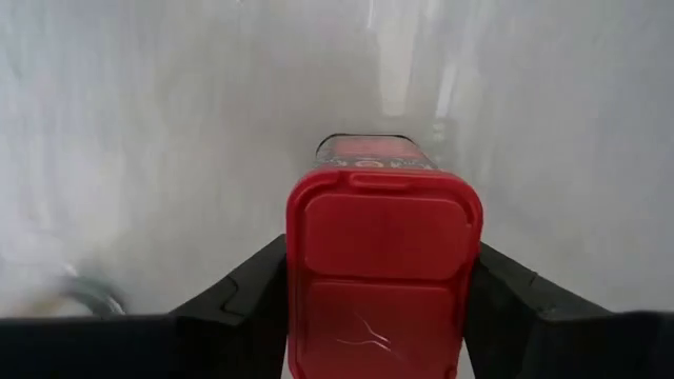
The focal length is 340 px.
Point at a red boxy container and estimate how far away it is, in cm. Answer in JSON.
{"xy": [384, 214], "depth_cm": 7.7}
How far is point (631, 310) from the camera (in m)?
0.189
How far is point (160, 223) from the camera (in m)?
0.176
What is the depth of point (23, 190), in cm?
17.1
